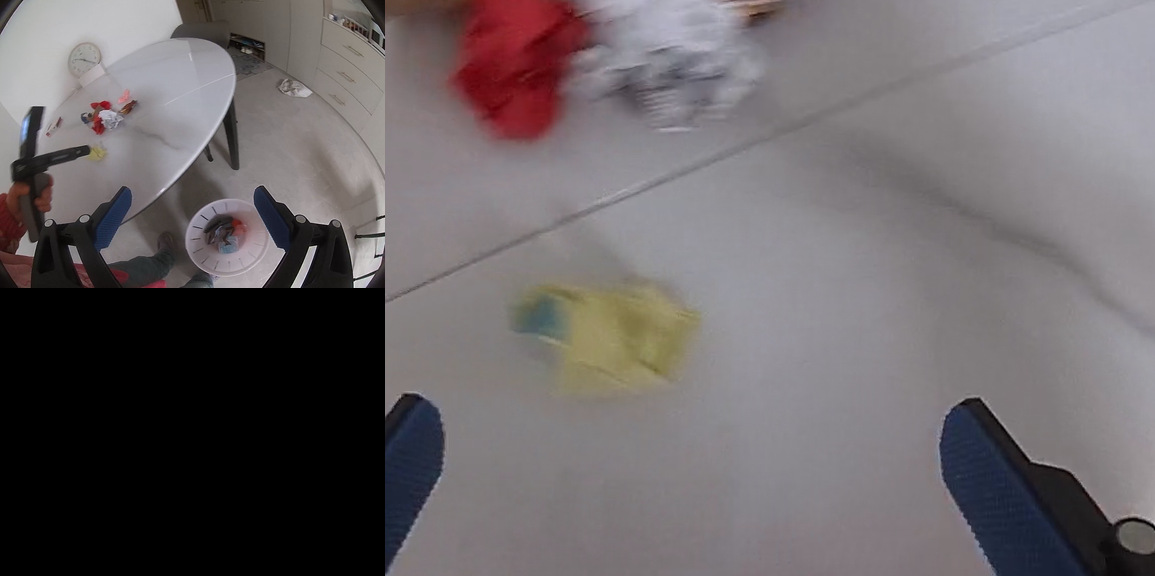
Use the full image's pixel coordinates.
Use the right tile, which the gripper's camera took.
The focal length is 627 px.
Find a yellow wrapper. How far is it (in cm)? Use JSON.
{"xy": [610, 339], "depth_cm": 18.2}
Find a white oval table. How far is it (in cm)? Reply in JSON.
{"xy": [853, 292], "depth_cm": 22.2}
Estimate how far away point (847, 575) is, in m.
0.180
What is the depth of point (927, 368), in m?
0.210
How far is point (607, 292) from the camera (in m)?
0.212
